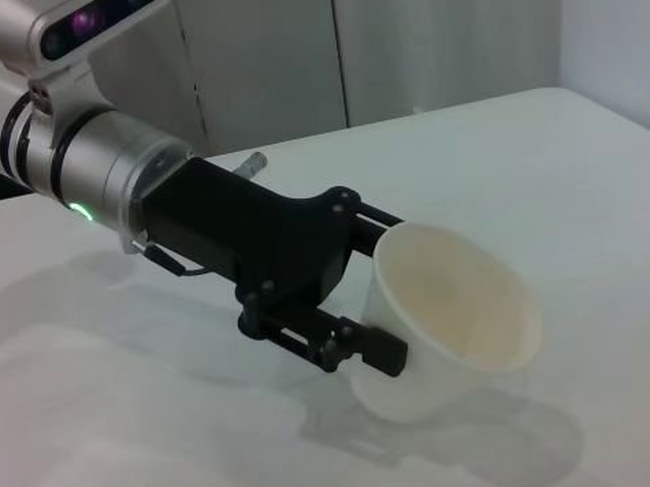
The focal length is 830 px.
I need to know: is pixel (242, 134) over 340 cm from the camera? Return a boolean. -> False
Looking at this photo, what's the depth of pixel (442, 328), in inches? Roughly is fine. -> 15 in
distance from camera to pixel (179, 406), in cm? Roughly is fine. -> 45 cm
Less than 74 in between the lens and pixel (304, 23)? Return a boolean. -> True
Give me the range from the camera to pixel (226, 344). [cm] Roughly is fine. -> 50 cm
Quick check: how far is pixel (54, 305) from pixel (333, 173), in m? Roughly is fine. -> 0.25 m
